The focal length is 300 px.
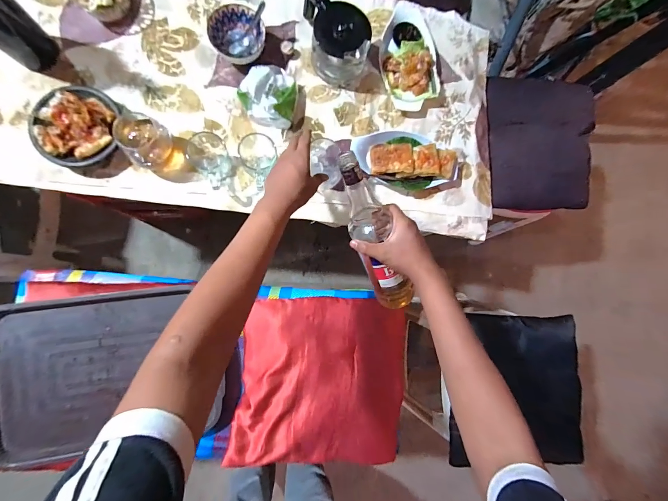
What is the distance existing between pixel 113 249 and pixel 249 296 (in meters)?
0.996

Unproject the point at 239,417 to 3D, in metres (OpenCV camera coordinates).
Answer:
(-0.192, 0.338, 0.603)

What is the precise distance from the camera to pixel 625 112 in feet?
4.438

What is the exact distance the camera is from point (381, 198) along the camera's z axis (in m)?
0.676

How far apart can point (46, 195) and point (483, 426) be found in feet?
3.924

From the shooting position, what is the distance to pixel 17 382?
0.553 metres

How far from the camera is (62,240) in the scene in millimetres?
933

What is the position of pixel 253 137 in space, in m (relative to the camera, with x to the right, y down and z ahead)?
(-0.172, -0.240, 0.635)

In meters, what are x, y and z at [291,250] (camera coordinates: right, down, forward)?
(-0.159, 0.000, 1.110)

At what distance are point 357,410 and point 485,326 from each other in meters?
0.364

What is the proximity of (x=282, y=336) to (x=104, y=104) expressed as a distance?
0.562m

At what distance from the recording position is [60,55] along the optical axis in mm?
596

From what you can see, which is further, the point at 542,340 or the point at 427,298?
the point at 542,340

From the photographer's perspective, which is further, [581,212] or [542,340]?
[581,212]

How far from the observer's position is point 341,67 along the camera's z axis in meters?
0.626

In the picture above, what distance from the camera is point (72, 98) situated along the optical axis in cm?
54.5

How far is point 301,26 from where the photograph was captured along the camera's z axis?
25.76 inches

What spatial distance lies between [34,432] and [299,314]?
1.768 ft

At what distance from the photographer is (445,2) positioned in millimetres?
1137

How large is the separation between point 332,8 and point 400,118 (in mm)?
251

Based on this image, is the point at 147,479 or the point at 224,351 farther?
the point at 224,351

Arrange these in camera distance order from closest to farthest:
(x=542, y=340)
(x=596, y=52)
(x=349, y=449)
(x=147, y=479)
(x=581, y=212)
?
(x=147, y=479)
(x=349, y=449)
(x=542, y=340)
(x=596, y=52)
(x=581, y=212)

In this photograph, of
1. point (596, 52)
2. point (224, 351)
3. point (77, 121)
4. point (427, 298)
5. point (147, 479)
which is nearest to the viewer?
point (147, 479)
